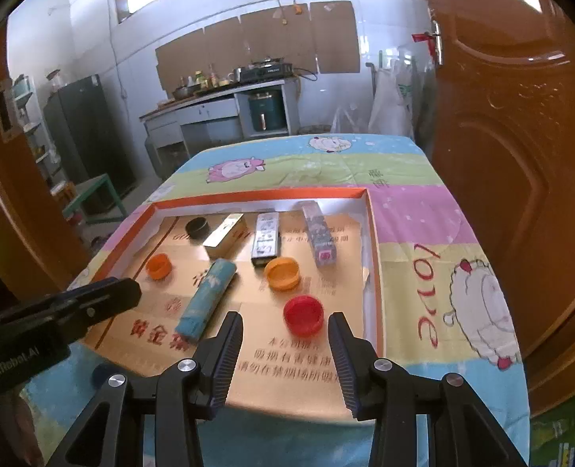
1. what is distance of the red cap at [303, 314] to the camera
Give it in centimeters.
Depth: 17cm.
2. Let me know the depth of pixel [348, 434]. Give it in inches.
The depth is 4in.
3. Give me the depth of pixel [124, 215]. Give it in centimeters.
Its depth is about 143cm.
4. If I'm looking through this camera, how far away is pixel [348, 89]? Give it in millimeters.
About 1652mm.
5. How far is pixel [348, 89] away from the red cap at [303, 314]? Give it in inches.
They're about 77in apart.
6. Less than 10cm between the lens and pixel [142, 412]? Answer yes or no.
Yes
